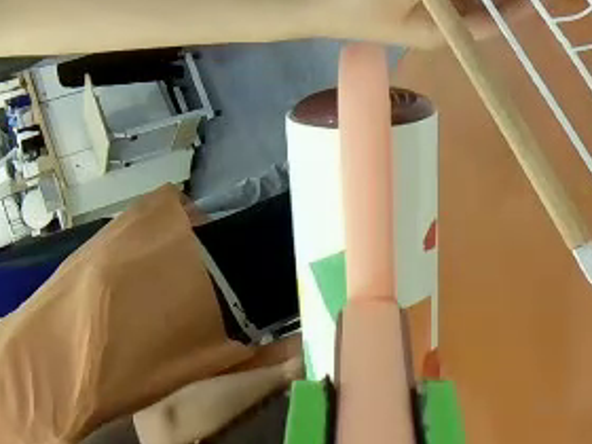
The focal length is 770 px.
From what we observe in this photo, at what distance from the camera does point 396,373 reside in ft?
0.49

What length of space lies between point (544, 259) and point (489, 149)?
112mm

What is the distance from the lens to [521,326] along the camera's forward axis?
2.360 ft

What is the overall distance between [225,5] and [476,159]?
0.28m

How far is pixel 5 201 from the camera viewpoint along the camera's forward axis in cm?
522.8

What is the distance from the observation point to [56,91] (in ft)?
14.88

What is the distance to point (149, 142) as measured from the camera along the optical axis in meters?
4.50

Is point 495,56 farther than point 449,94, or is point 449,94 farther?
point 449,94

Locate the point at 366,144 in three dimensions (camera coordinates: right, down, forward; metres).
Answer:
(0.016, -0.018, 0.176)

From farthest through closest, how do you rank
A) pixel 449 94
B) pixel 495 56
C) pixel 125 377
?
1. pixel 125 377
2. pixel 449 94
3. pixel 495 56

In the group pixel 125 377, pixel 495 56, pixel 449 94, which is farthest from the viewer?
pixel 125 377

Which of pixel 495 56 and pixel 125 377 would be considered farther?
pixel 125 377

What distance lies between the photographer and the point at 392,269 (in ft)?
0.59

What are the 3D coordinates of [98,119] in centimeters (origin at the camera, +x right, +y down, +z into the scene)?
(-111.9, -57.0, 418.9)

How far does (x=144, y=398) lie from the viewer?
153.7 centimetres

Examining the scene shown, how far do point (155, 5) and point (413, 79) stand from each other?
301mm

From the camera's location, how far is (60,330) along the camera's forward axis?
1555mm

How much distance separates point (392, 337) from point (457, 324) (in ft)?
2.27

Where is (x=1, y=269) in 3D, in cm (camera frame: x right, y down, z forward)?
(-116.3, 18.2, 285.6)

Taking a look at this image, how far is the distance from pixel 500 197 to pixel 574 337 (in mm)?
146

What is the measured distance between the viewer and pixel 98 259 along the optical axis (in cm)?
161.9

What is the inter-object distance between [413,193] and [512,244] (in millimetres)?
530
